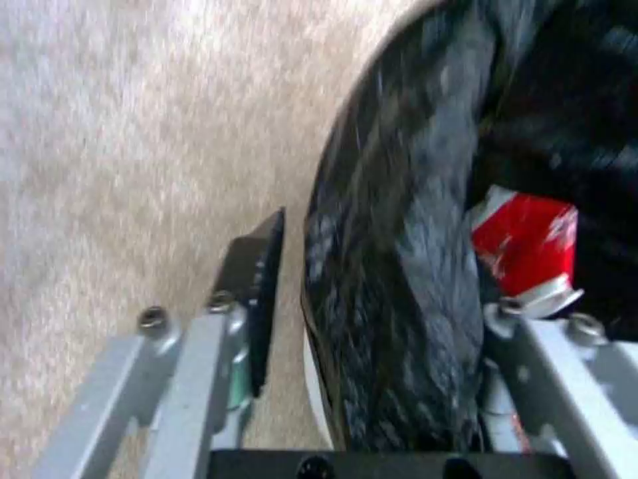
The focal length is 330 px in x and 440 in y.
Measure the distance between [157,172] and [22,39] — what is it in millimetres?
129

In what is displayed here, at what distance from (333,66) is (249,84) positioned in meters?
0.116

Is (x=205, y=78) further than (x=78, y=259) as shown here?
Yes

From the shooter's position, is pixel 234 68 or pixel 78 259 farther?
pixel 234 68

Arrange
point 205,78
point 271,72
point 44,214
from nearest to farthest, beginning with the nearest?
point 44,214 → point 205,78 → point 271,72

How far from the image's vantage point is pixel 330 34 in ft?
1.373

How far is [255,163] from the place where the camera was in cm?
33.3

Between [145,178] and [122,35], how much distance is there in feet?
0.357

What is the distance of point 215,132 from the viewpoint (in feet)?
1.054

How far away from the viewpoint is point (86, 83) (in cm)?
27.9

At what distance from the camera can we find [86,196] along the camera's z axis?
10.29 inches

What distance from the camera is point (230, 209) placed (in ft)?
1.021

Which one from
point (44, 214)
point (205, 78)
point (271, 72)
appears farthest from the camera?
point (271, 72)

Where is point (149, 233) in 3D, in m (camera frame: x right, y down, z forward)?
(-0.144, -0.004, 0.276)

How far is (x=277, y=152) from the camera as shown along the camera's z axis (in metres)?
0.347

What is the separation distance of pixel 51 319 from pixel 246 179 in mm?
175

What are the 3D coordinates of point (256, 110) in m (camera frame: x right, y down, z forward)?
(-0.067, -0.103, 0.347)

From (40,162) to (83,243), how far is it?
5.8cm

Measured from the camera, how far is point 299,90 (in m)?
0.377

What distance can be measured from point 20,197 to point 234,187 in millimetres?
161

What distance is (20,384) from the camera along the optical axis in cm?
22.1

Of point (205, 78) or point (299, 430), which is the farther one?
point (205, 78)

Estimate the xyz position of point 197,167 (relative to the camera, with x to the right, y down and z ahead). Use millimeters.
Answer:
(-115, -50, 305)
